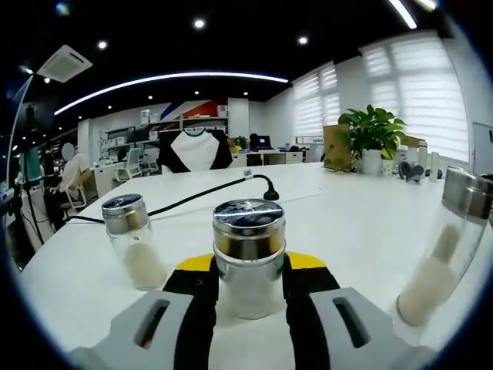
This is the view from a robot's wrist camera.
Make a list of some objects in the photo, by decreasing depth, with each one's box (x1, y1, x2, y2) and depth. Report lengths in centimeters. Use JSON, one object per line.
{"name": "white office chair", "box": [142, 150, 159, 175], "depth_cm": 327.4}
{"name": "black computer monitor", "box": [250, 136, 272, 150], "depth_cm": 320.8}
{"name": "white window blind", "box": [293, 63, 340, 143], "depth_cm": 304.2}
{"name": "green potted plant", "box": [236, 136, 246, 149], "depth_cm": 304.1}
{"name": "white office chair", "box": [305, 144, 324, 163], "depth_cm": 296.7}
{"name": "brown cardboard box", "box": [227, 138, 237, 153], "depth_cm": 277.4}
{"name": "white office chair", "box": [115, 148, 143, 182], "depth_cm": 227.4}
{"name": "black and white shirt", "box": [158, 130, 233, 173], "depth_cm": 88.9}
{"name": "brown cardboard box", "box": [324, 124, 351, 171], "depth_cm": 73.7}
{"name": "green potted plant", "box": [338, 105, 405, 176], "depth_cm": 57.6}
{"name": "black power cable", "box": [67, 174, 279, 224], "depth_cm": 36.2}

